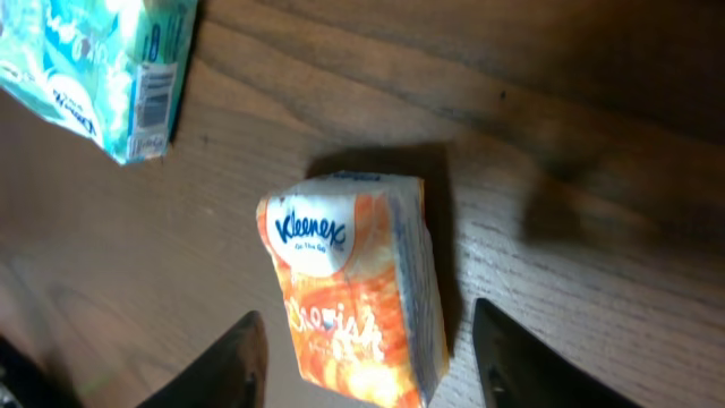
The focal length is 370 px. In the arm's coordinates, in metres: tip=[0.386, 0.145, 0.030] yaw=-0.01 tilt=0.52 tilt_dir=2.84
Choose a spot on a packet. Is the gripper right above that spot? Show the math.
Packet: at (346, 238)
Where the gripper would land: (378, 315)
Error right in the picture ≈ -0.010 m
Error up in the picture ≈ 0.022 m
Picture right, in the arm's axes = (cos(yaw), sin(yaw)) = (cos(-0.01), sin(-0.01)) = (1.000, -0.010)
Picture up, in the arm's axes = (-sin(yaw), cos(yaw)) = (0.010, 1.000)
Move = error right · picture right + error up · picture up = -0.010 · (1.000, -0.010) + 0.022 · (0.010, 1.000) = (-0.010, 0.022) m
Goal = tip + move = (0.386, 0.145) + (-0.010, 0.022) = (0.376, 0.167) m
Length of the move = √((-0.010)² + 0.022²) = 0.024 m
Lined up (within 0.02 m)? 0.024 ≥ 0.02, so no
